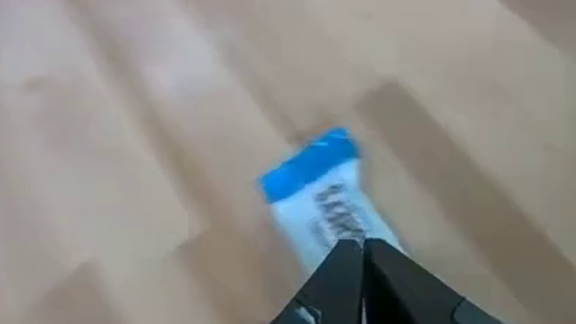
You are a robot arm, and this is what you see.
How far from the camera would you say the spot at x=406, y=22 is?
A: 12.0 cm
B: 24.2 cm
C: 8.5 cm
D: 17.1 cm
D
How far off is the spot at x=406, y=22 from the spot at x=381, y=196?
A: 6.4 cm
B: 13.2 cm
A
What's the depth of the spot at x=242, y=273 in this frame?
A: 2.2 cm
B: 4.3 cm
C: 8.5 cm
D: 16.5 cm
D
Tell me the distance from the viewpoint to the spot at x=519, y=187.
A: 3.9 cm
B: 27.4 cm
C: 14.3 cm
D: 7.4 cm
C
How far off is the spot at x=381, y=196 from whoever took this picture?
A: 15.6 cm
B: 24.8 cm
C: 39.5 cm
A
